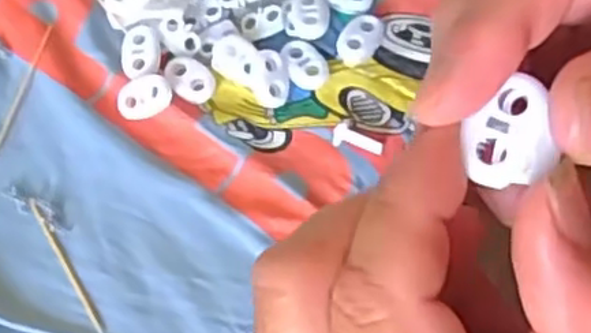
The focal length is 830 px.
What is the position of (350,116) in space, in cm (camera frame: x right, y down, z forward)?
(2.1, -1.9, 31.6)

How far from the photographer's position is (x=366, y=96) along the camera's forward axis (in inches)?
12.59

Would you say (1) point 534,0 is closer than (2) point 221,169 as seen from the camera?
Yes

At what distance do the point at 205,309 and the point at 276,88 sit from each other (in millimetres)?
87

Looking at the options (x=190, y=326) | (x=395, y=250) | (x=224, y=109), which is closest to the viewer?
(x=395, y=250)

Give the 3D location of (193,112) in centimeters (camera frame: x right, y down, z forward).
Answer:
(-3.9, -2.1, 31.7)

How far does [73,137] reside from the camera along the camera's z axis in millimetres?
319

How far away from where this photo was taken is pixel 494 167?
6.19 inches

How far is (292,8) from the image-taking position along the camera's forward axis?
330 mm

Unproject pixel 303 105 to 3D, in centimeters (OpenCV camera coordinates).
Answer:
(0.3, -2.3, 31.8)

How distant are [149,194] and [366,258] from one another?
0.575 feet

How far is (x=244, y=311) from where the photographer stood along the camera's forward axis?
0.29 metres

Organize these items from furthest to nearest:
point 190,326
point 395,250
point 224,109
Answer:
point 224,109, point 190,326, point 395,250

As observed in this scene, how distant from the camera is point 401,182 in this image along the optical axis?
153 millimetres

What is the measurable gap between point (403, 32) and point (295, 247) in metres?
0.19

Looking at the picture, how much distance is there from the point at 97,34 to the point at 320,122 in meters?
0.10

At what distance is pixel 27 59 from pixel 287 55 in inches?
4.15

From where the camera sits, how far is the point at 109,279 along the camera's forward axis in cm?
29.8

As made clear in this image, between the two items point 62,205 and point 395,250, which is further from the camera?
point 62,205

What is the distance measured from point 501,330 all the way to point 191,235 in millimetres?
143

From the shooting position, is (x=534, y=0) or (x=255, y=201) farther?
(x=255, y=201)

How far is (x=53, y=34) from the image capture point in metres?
0.34

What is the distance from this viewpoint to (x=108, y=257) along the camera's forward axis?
30.2cm
